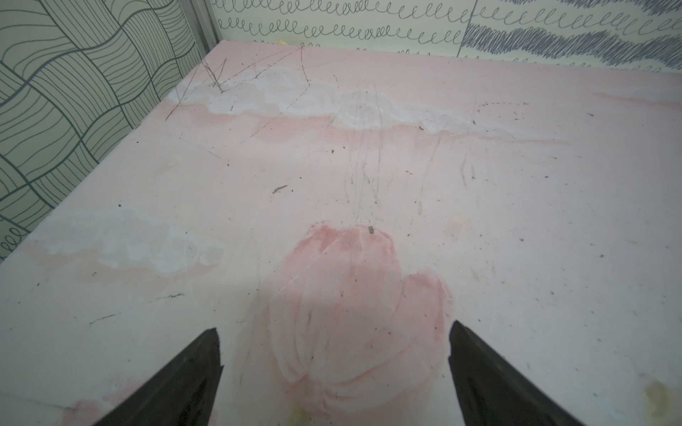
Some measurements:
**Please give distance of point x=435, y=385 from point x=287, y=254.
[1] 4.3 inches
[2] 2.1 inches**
[1] 4.3 inches

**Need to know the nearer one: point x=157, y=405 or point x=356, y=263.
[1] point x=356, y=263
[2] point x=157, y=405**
[2] point x=157, y=405

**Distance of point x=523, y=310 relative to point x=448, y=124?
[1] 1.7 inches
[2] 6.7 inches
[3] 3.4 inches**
[2] 6.7 inches

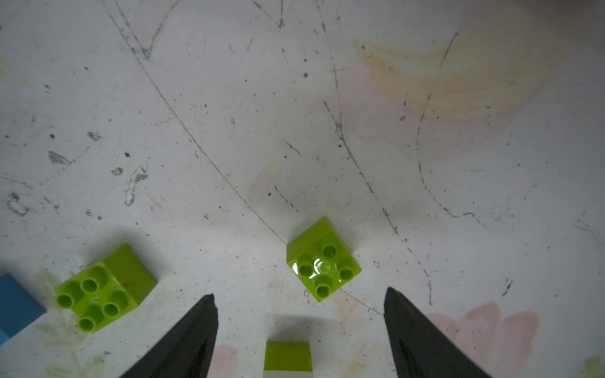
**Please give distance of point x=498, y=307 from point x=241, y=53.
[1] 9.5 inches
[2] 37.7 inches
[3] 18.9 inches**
[1] 9.5 inches

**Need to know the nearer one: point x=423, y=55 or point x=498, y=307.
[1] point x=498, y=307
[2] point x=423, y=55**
[2] point x=423, y=55

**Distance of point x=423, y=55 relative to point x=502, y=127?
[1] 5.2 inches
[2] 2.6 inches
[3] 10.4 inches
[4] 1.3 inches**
[2] 2.6 inches

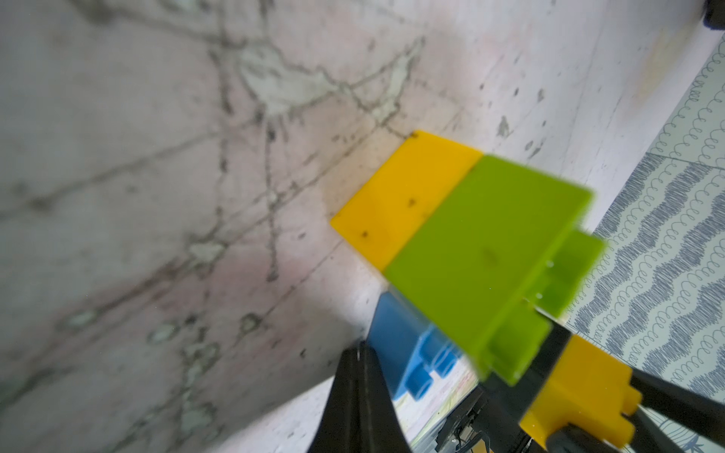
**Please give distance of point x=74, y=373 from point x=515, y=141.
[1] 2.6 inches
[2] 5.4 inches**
[2] 5.4 inches

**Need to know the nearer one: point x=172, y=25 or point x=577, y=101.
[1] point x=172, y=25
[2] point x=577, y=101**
[1] point x=172, y=25

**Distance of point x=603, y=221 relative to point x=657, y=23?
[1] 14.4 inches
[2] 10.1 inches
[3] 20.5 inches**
[3] 20.5 inches

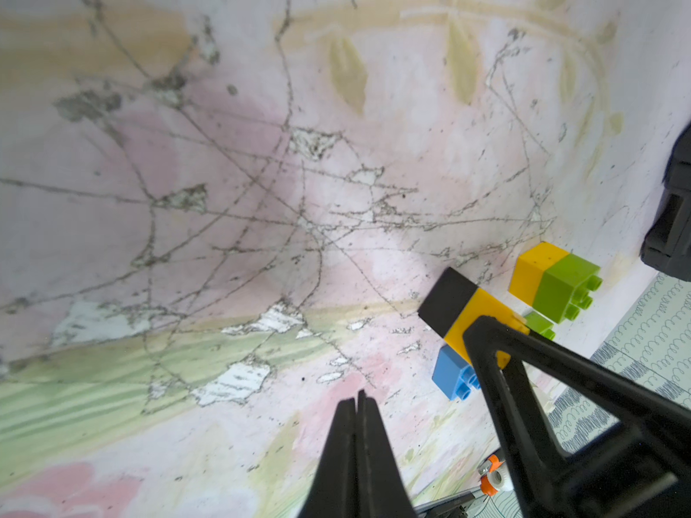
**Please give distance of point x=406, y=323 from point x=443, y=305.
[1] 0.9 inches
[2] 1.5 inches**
[1] 0.9 inches

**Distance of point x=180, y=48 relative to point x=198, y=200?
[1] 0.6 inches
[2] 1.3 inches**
[2] 1.3 inches

